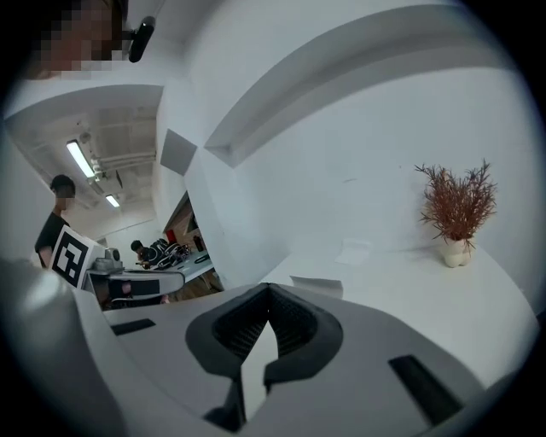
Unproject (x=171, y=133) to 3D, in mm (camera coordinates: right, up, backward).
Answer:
(-557, 469, -524)

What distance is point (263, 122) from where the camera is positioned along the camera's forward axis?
1.757ft

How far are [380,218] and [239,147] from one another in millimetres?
755

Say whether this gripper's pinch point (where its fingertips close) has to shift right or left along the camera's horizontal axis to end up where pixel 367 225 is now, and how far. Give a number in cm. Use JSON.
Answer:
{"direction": "right", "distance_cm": 34.5}

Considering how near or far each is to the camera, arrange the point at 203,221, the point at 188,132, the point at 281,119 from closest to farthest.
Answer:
1. the point at 281,119
2. the point at 188,132
3. the point at 203,221

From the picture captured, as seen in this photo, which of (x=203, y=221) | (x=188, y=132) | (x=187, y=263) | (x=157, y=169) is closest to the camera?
(x=188, y=132)

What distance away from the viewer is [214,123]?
513 millimetres

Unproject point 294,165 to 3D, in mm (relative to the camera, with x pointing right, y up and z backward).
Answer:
(94, 224, -511)

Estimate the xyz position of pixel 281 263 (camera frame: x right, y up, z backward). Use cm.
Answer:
(4.6, -21.0, -58.5)

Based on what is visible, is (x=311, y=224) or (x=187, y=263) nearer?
(x=311, y=224)

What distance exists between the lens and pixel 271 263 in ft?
2.545

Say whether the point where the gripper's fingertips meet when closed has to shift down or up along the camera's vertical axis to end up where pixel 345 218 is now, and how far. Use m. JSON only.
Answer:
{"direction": "up", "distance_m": 0.052}

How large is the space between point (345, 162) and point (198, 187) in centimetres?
79.0

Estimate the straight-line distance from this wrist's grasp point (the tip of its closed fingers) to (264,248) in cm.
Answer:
68.9

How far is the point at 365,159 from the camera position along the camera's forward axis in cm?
34.6

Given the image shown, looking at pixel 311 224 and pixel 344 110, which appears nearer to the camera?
pixel 344 110

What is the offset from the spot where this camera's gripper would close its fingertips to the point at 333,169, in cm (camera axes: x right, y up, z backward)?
(23.0, 23.1, -31.6)

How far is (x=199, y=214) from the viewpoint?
84.1cm

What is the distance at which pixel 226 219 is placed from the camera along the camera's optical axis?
2.242 feet

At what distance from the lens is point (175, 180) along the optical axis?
50.41 inches

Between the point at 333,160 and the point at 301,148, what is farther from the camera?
the point at 301,148

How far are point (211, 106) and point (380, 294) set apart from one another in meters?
0.987

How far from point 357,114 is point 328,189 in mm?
283

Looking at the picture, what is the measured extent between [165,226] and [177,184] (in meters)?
2.427

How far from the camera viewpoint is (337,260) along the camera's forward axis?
45.0 centimetres

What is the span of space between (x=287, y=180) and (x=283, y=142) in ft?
0.558

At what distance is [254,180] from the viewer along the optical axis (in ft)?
2.206
